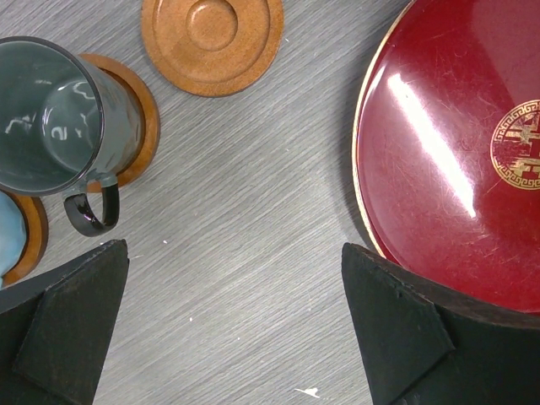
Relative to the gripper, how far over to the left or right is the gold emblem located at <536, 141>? Probably 23.7 centimeters right.
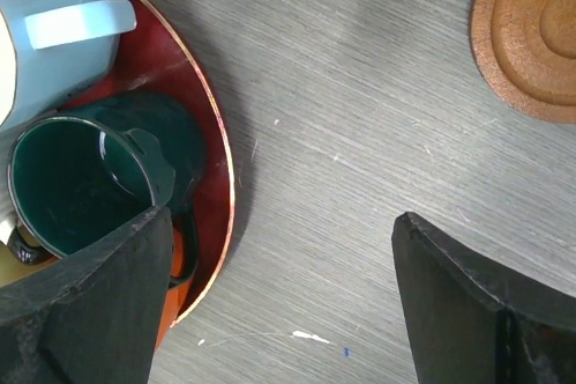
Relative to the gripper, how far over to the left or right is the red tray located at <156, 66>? Probably 8.3 centimeters left.
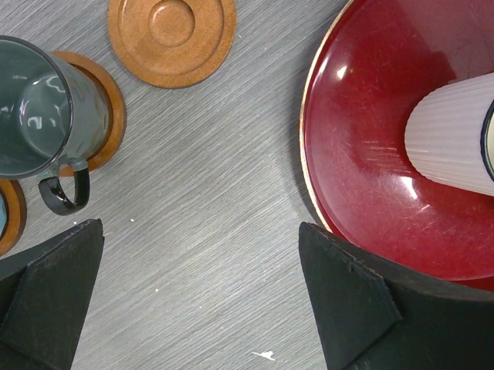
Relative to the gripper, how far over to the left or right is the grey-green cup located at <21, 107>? Probably 15.5 centimeters left.
